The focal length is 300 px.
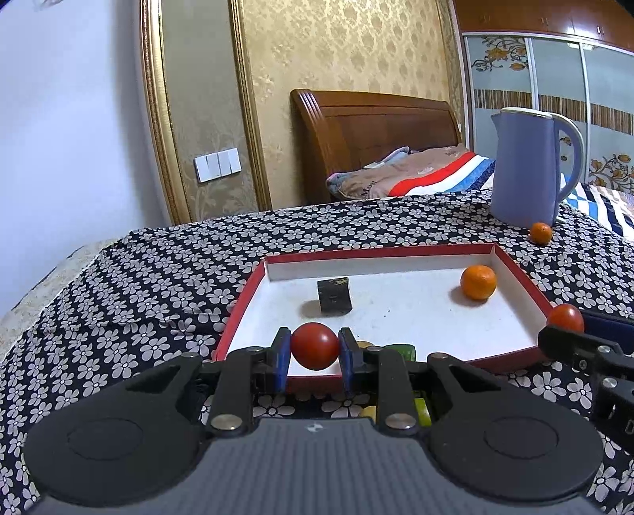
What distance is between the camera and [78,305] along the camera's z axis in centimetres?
39.5

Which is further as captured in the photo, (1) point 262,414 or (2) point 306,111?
(2) point 306,111

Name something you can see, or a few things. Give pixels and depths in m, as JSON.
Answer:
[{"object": "red tray", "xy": [241, 300], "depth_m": 0.309}, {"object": "flowered tablecloth", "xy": [158, 277], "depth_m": 0.458}, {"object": "small orange", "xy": [541, 232], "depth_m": 0.398}, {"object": "lilac kettle", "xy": [527, 166], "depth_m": 0.434}, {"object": "bed headboard", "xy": [372, 131], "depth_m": 1.458}, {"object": "red tomato", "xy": [314, 346], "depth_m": 0.133}]

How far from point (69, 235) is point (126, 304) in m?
0.633

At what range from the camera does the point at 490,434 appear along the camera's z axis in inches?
1.90

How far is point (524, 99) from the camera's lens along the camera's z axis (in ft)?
7.644

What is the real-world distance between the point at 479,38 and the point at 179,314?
4009 mm

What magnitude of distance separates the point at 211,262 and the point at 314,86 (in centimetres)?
115.5

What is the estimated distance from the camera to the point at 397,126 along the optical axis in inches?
63.56

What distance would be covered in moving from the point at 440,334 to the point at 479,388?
0.706 ft

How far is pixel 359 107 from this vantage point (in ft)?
4.570

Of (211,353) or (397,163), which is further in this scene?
(397,163)

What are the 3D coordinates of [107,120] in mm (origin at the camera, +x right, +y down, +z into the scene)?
(-692, -481, 726)

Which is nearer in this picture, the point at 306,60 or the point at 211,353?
the point at 211,353

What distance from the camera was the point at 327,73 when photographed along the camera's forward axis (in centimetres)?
127.8

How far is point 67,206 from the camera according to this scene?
0.699 metres

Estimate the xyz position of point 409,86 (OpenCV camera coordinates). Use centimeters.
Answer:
(69.3, -129.3, 180.4)

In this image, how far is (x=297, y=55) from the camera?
1129mm
